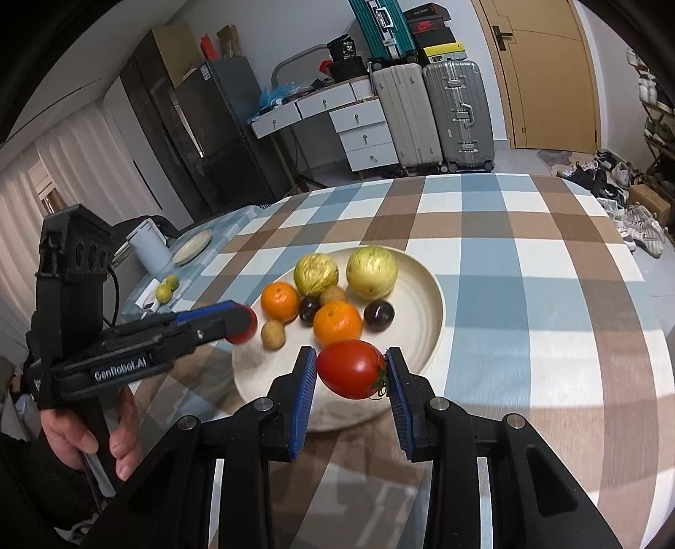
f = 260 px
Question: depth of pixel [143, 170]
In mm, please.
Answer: Roughly 2287 millimetres.

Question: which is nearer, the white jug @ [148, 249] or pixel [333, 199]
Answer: Going with pixel [333, 199].

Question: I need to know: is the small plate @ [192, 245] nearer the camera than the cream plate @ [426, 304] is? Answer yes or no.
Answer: No

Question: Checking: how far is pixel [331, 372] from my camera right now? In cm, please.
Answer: Estimated at 11.1 centimetres.

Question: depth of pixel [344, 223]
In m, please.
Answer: Looks like 0.400 metres.

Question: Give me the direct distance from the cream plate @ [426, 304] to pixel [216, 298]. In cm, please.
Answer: ~31.6 centimetres

